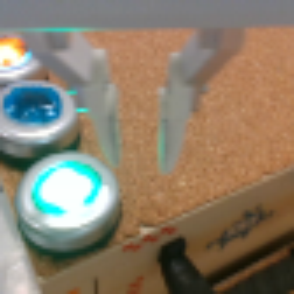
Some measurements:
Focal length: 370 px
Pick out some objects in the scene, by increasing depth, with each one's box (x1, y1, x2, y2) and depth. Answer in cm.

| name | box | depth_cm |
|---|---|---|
| round silver button light | [14, 150, 119, 252] | 24.1 |
| round silver button light | [0, 80, 77, 158] | 28.0 |
| black handle | [158, 238, 214, 294] | 31.9 |
| round silver button light | [0, 35, 49, 88] | 32.3 |

